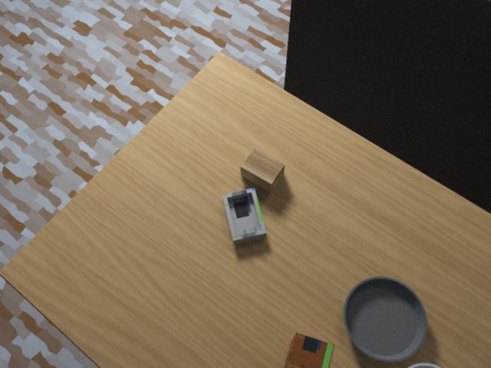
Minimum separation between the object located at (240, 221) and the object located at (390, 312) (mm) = 151 millimetres
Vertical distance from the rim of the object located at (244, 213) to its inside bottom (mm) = 11 millimetres
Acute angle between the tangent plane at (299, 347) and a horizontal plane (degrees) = 0 deg
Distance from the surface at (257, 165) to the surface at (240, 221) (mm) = 95 millimetres
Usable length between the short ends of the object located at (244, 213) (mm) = 67 millimetres
